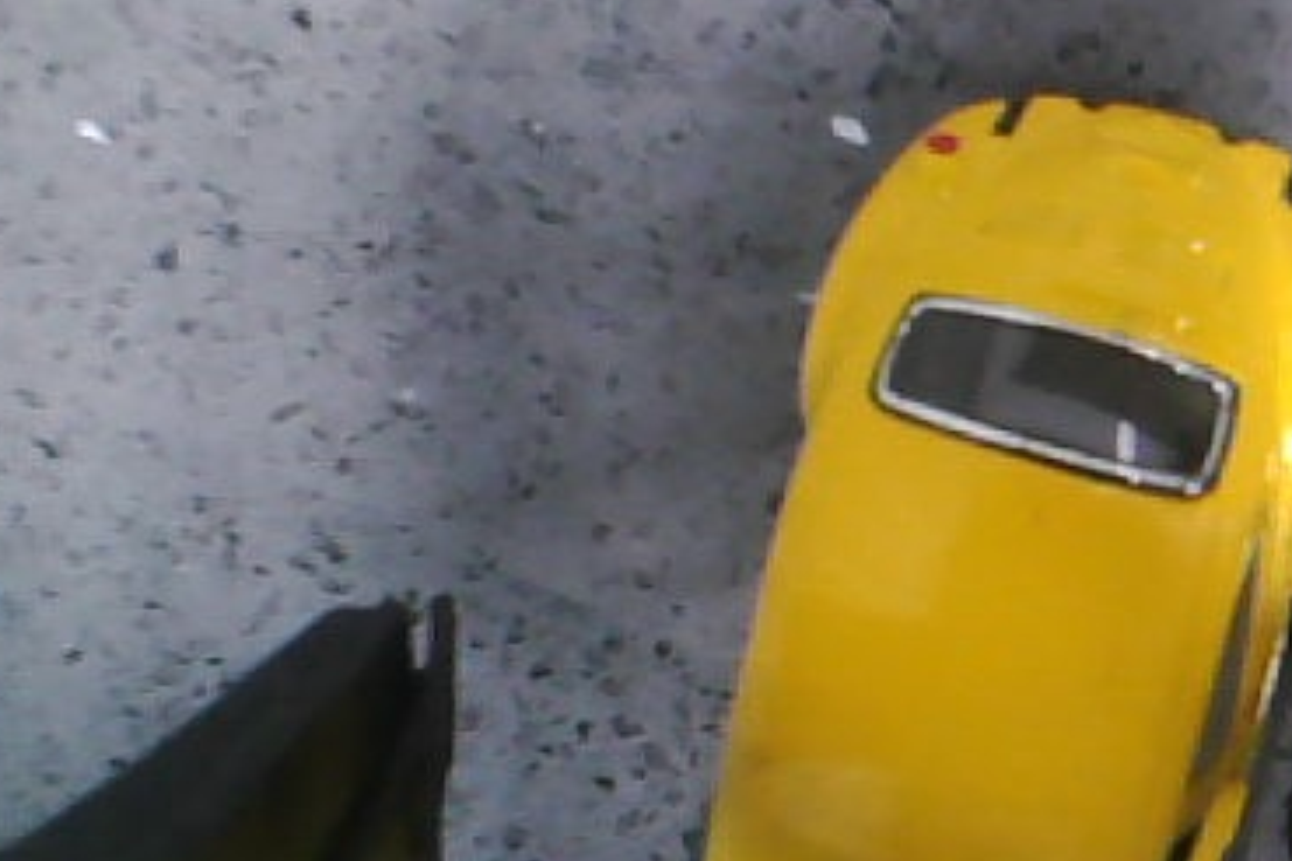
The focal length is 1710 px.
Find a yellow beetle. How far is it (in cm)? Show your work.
Pixel: (1097, 337)
Edge pixels: (757, 614), (1261, 732)
Span in the image = √((1261 − 757)² + (732 − 614)²) = 518 px
Physical span ≈ 3.9 cm
Distance = focal length × physical span / span in the image = 1710 × 3.9 / 518 = 12.9 cm
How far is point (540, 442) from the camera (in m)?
0.177
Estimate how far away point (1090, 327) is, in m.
0.126
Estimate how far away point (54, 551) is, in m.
0.199
